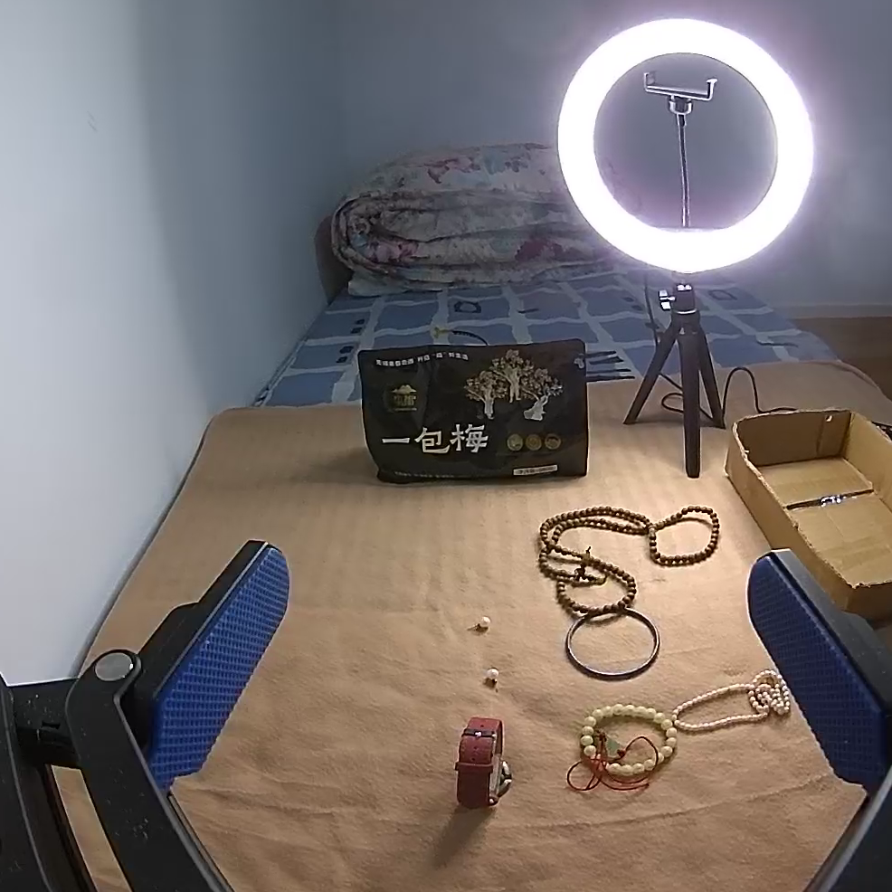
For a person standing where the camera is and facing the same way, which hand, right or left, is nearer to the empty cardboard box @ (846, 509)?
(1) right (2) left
(1)
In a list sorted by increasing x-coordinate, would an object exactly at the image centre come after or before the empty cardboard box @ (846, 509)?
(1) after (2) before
(2)
